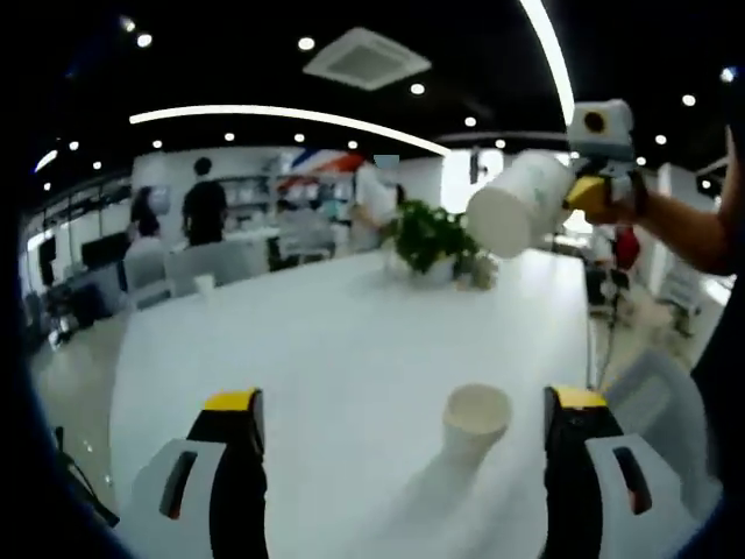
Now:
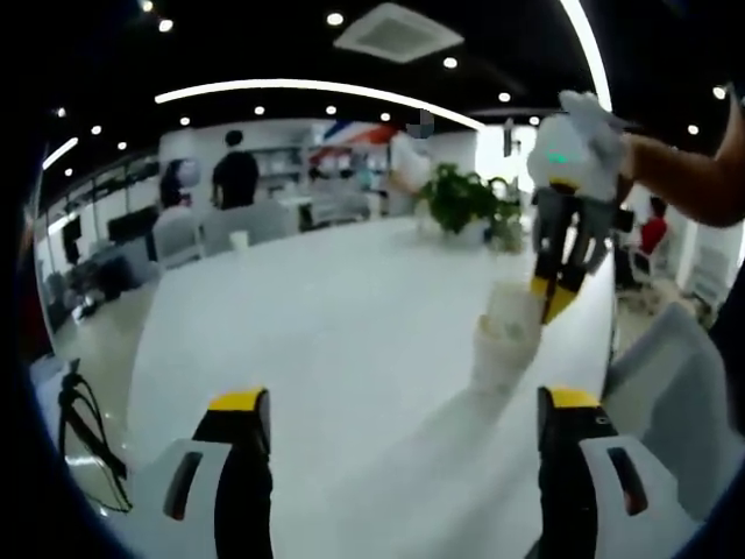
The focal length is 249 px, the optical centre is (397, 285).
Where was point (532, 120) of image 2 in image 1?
[498, 143]
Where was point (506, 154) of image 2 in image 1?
[473, 180]
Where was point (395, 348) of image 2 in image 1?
[366, 409]
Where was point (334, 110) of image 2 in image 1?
[302, 137]
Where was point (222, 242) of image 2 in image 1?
[190, 281]
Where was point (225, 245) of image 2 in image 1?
[192, 287]
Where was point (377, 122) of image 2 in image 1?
[344, 150]
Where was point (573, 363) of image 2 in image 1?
hidden
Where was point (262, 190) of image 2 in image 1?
[231, 219]
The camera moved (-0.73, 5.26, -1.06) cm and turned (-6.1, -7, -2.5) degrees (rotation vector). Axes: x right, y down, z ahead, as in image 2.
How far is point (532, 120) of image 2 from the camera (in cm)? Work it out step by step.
In image 1: (498, 143)
Lens distortion: too large to triangulate
Depth ≈ 401.2 cm
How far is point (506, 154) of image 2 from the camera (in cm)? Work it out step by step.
In image 1: (473, 180)
Lens distortion: too large to triangulate
Depth ≈ 187.1 cm
